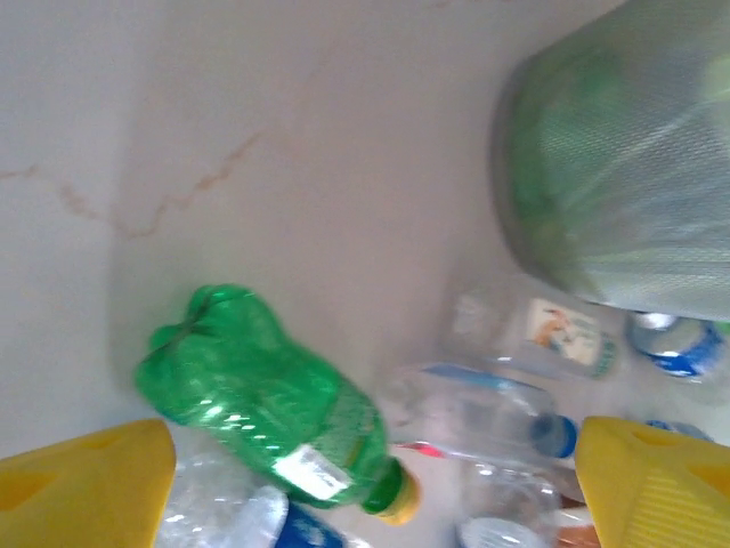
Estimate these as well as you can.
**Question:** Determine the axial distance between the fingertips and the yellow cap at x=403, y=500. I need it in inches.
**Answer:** 3.6 inches

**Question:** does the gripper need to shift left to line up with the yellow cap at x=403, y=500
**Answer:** no

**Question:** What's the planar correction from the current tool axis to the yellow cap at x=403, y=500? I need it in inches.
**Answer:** right 0.7 inches, down 5.4 inches

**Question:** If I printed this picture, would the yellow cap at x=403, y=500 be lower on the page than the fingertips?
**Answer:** yes

